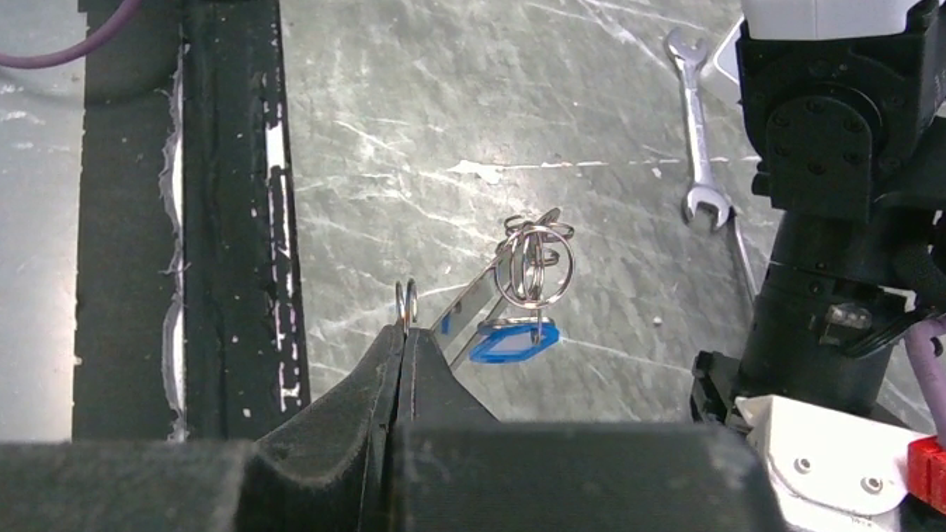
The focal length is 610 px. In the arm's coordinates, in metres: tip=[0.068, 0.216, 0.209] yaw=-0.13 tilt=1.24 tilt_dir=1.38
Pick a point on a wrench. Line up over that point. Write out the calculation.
Wrench: at (688, 55)
Spot straight below the gripper: (363, 428)
Error right in the picture: about 0.243 m
Error up in the picture: about 0.291 m
Picture right, in the arm's axes = (cos(yaw), sin(yaw)) = (cos(-0.13), sin(-0.13)) = (0.992, -0.130)
Picture up, in the arm's axes = (-sin(yaw), cos(yaw)) = (0.130, 0.992)
Move = error right * picture right + error up * picture up = 0.243 * (0.992, -0.130) + 0.291 * (0.130, 0.992) = (0.279, 0.257) m
Goal = tip + move = (0.068, 0.216) + (0.279, 0.257) = (0.347, 0.473) m
Distance to move = sqrt(0.279^2 + 0.257^2) = 0.379 m
Lined up before moving (within 0.02 m)? 0.379 >= 0.02, so no
